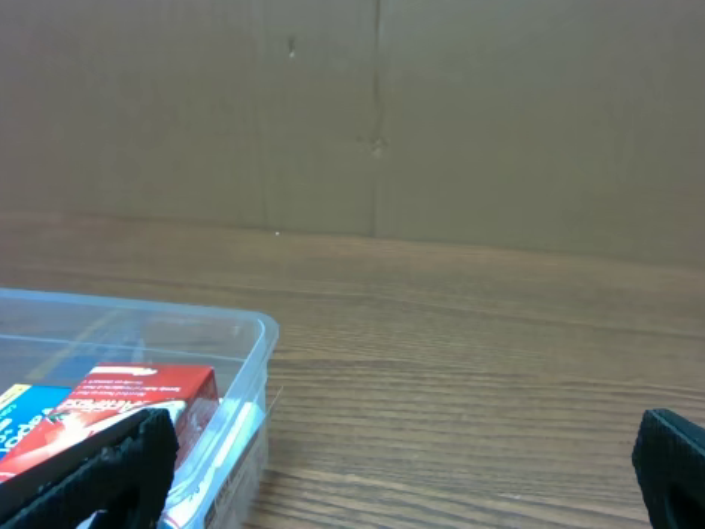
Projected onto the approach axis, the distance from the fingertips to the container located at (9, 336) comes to 18.6 centimetres.
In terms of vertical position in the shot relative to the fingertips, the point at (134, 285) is further up.
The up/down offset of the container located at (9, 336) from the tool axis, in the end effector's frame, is 10.2 centimetres down.
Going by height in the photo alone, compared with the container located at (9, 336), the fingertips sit lower.
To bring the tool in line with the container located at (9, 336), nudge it left.
